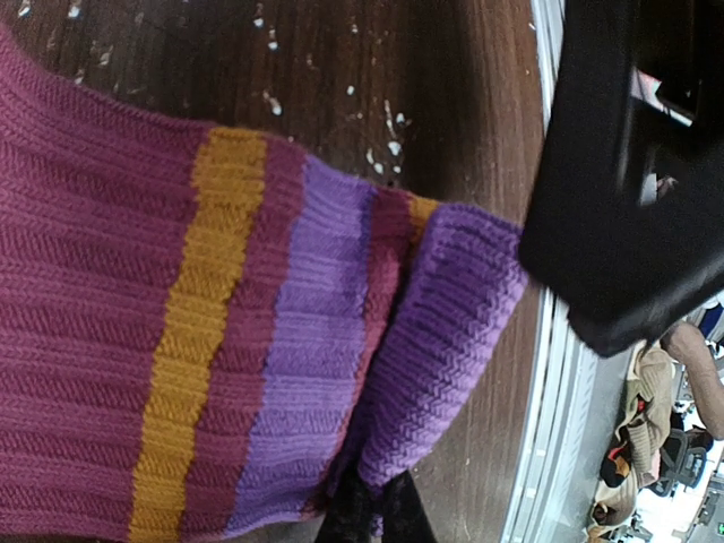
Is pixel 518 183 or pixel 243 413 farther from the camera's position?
pixel 518 183

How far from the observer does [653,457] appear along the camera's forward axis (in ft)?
1.44

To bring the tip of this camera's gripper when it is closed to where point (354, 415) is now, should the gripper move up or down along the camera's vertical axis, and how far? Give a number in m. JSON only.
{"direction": "up", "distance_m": 0.023}

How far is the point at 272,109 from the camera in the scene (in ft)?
0.23

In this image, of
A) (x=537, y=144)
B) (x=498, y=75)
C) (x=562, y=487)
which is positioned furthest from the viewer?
(x=562, y=487)

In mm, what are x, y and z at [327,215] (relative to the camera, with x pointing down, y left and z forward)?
(-13, 9, 75)

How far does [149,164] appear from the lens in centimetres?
5.1

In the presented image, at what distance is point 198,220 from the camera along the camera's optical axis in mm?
57

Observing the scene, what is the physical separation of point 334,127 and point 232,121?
0.03 m

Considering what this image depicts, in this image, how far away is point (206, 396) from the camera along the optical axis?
59mm

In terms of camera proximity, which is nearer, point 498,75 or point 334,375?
point 334,375

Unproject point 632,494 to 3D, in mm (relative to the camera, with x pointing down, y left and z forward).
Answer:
(328, -404, 432)

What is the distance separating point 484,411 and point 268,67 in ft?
0.47

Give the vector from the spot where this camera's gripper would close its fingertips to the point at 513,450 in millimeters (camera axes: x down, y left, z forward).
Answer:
(35, -73, 84)

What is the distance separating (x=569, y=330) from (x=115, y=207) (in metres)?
0.23

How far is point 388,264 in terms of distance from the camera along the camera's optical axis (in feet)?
0.27

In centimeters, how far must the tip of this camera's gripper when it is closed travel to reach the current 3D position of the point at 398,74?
11.0

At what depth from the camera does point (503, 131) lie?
13.4 cm

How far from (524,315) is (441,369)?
0.10 meters

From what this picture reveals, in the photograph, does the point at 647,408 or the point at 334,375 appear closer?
the point at 334,375

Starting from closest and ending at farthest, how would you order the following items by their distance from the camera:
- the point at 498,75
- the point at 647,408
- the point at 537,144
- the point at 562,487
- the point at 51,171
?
the point at 51,171 < the point at 498,75 < the point at 537,144 < the point at 562,487 < the point at 647,408

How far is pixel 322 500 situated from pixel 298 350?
1.66 inches

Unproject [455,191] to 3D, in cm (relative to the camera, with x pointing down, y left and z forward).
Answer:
(-2.9, -2.6, 11.5)

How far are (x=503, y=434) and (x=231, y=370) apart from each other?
147 mm

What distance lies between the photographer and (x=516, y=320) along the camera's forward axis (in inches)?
6.11

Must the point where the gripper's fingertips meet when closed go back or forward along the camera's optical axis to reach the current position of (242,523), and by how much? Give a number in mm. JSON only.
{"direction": "back", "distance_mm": 27}

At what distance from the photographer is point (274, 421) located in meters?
0.07
